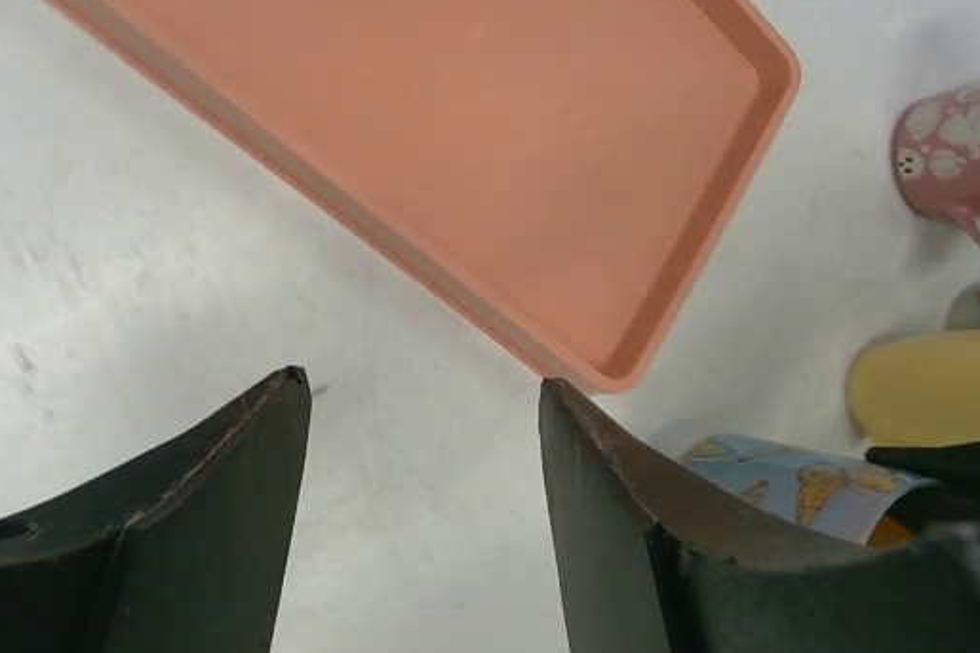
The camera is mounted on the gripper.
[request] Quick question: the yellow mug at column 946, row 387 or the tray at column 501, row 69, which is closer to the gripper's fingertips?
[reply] The tray
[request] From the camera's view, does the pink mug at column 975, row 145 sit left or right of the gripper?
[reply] Right
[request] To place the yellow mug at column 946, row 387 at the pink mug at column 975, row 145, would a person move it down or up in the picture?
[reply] Up
